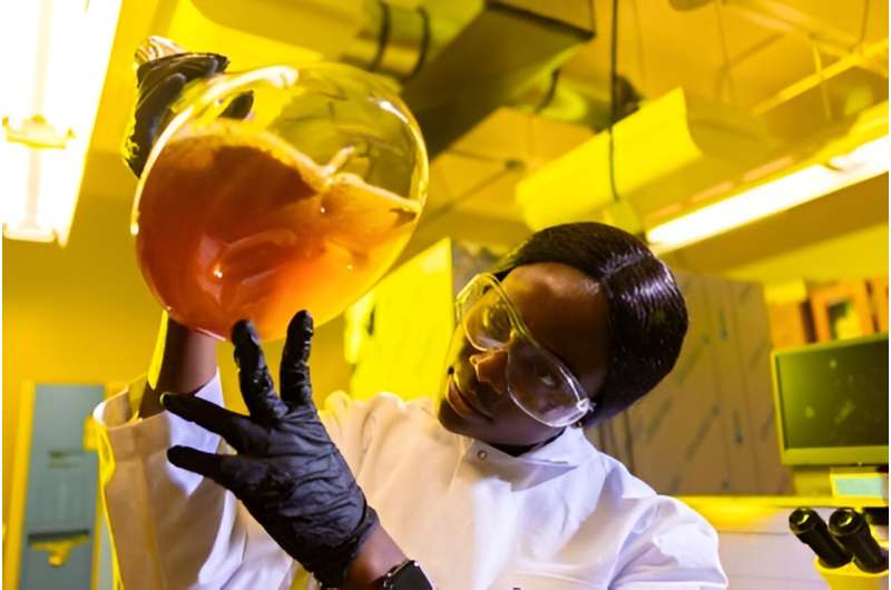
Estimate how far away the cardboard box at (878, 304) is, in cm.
347.6
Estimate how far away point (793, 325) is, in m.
3.883
